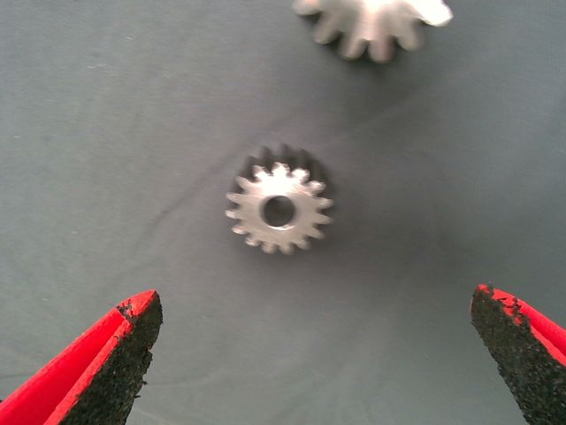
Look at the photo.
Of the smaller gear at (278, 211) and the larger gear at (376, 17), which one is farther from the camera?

smaller gear

